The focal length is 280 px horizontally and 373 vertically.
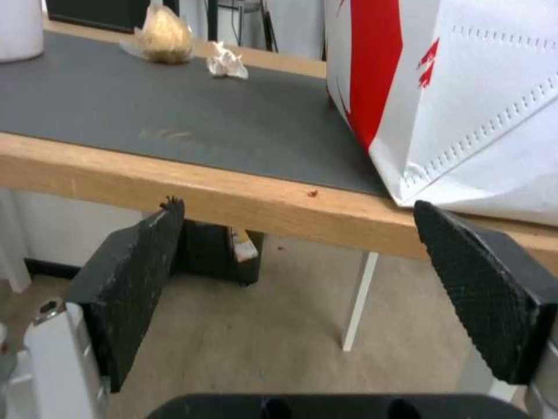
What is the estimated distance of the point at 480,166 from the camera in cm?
20.4

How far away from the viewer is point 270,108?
1.210 feet

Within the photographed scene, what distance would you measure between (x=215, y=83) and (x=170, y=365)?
811 mm

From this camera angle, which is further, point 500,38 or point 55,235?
point 55,235

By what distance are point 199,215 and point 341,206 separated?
0.11m

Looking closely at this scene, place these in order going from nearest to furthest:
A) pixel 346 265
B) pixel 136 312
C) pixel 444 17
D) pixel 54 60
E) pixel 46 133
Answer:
pixel 136 312
pixel 444 17
pixel 46 133
pixel 54 60
pixel 346 265

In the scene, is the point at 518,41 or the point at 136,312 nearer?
the point at 136,312

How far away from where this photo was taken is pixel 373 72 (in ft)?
0.73

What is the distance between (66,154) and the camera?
219 mm

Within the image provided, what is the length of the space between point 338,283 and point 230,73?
3.466 feet

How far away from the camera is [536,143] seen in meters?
0.20

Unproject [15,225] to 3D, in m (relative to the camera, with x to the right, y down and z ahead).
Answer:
(-1.018, 0.046, 1.092)

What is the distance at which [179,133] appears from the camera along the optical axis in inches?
10.74

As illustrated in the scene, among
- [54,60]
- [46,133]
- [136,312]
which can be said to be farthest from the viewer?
[54,60]

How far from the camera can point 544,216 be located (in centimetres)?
20.8

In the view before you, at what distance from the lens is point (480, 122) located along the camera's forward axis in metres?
0.19

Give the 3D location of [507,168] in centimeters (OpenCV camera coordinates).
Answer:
(16.6, -2.3, 20.4)

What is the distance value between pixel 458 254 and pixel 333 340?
3.663 ft

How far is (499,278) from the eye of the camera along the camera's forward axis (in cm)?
7.9

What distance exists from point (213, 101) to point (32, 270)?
1.28 meters

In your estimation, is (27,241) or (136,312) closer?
(136,312)

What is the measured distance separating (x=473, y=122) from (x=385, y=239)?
0.279ft

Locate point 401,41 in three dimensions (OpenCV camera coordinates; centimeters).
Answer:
(8.5, -8.7, 19.5)
